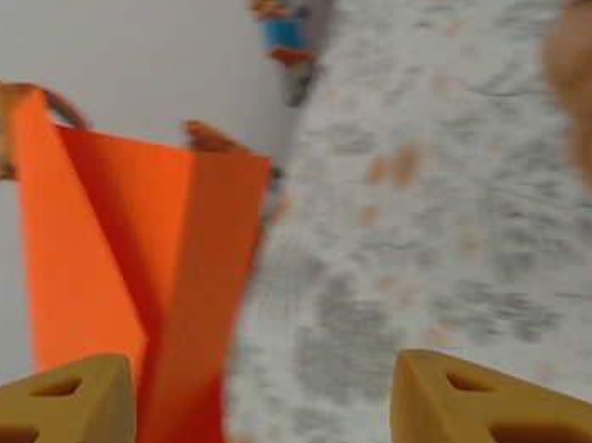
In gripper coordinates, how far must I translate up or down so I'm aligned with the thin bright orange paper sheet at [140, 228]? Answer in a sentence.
Move 1.8 in down.

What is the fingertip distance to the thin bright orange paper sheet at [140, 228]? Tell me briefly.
My estimate: 4.9 in.

